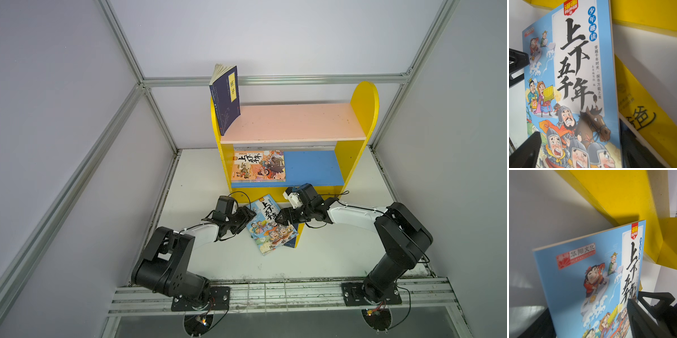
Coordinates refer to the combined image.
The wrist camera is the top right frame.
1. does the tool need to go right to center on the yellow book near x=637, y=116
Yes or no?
yes
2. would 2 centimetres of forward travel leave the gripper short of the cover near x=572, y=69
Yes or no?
yes
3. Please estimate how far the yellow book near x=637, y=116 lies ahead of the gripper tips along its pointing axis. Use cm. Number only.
1.0
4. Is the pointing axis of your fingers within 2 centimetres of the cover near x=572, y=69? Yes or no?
no
